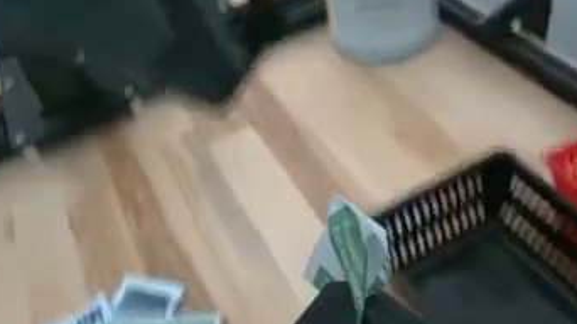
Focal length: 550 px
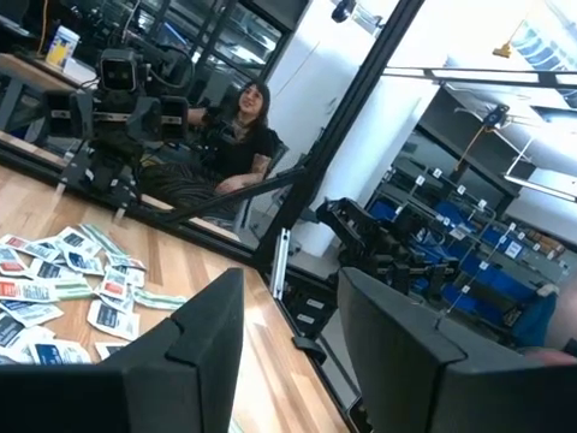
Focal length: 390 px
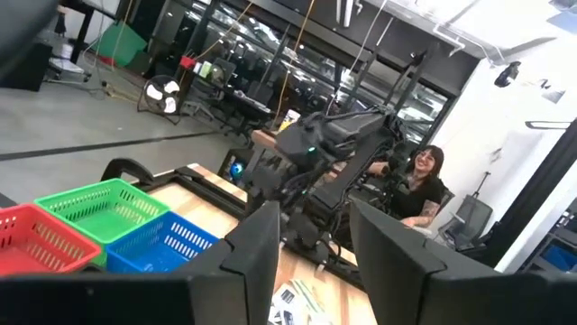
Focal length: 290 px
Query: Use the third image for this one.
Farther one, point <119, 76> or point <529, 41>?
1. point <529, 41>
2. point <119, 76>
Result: 2. point <119, 76>
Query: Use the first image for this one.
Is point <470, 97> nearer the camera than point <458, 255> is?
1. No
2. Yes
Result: 1. No
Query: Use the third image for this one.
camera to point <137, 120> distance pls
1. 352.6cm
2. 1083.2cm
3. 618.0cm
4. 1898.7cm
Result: 1. 352.6cm
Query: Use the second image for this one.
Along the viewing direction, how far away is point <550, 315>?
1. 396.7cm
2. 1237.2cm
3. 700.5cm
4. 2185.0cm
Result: 1. 396.7cm
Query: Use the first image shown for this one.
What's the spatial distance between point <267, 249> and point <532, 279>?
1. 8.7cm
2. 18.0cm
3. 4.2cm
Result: 2. 18.0cm
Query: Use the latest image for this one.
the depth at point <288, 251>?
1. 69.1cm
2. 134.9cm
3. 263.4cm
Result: 1. 69.1cm
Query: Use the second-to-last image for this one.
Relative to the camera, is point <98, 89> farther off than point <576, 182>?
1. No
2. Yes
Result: 1. No
